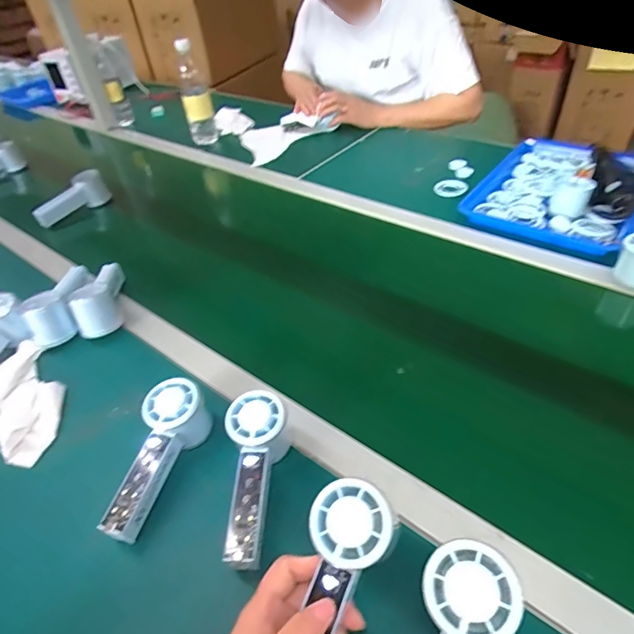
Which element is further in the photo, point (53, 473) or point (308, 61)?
point (308, 61)

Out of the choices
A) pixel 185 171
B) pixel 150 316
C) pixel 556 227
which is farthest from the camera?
pixel 185 171

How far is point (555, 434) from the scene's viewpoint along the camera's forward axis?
1.138 metres

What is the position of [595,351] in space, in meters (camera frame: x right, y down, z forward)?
(0.683, 0.085, 1.089)

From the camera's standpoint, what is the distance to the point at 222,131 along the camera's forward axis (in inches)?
46.20

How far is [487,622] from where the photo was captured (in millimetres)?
270

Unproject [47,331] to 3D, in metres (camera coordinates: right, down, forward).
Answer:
(-0.360, 0.019, 0.595)

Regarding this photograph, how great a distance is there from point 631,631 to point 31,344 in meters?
0.693

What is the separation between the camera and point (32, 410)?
0.515 m

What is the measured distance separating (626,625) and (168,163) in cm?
148.0

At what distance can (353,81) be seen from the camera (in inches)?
44.76

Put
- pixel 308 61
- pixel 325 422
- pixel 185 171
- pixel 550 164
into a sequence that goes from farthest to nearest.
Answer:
pixel 185 171 > pixel 308 61 > pixel 550 164 > pixel 325 422

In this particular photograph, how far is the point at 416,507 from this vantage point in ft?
1.351

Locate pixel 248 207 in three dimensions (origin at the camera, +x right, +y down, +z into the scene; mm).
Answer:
(-199, -316, 1287)

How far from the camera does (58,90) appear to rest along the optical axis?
61.01 inches

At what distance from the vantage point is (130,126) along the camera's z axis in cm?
129.1

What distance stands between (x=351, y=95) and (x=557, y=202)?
562mm

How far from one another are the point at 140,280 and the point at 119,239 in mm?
135

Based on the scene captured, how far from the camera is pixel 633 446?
1.044 metres

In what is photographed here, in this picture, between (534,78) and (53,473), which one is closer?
(53,473)

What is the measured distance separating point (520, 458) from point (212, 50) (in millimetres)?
2271

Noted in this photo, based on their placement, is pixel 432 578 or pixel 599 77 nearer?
pixel 432 578

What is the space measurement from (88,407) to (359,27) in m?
1.018
